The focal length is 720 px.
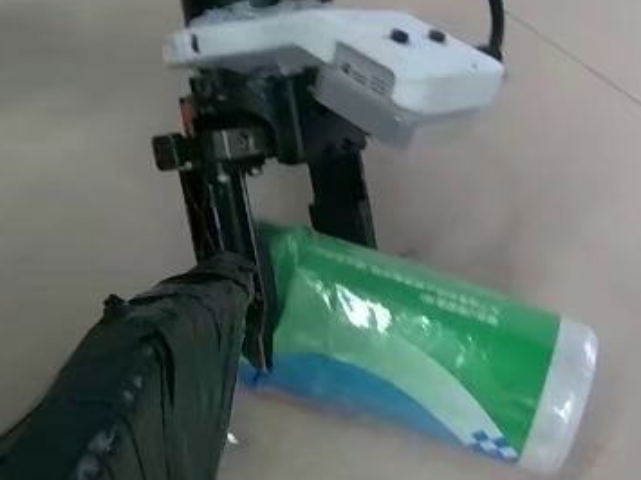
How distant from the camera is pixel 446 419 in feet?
0.77

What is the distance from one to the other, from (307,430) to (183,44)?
0.447 ft

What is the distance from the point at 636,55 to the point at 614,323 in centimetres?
21.9

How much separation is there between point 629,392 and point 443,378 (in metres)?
0.09

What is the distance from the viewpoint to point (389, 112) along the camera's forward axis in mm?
197

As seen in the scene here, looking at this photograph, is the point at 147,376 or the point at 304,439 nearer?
the point at 147,376

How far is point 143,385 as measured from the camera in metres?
0.07

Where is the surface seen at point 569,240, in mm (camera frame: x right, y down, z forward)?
(115, 1, 319)

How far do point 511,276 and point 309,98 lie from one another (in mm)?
125

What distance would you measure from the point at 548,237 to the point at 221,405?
25.6 centimetres

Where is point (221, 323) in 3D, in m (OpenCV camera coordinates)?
(-0.012, 0.011, 0.092)

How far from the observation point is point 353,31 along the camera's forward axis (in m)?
0.20

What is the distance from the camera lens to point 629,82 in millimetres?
408

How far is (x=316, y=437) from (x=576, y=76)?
273mm

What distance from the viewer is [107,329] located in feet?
0.26

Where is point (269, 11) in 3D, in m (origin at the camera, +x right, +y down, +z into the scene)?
(-0.016, -0.074, 0.236)

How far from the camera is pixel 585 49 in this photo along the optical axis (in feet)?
1.39

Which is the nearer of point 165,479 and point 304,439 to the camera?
point 165,479

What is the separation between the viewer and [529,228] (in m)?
0.32

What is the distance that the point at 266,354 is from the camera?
24.5 centimetres

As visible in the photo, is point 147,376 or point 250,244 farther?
point 250,244
